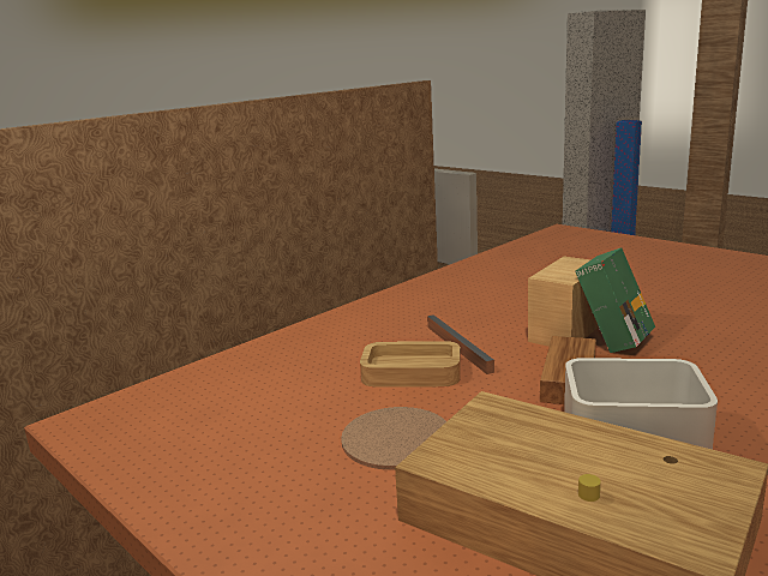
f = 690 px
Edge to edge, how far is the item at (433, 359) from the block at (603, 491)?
0.10 meters
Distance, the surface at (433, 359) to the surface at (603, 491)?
0.30 meters
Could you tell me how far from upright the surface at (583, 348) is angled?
90°
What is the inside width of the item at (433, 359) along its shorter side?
0.05 meters
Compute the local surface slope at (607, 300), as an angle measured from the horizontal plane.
90°
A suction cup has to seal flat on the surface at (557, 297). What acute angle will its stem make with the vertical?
90°
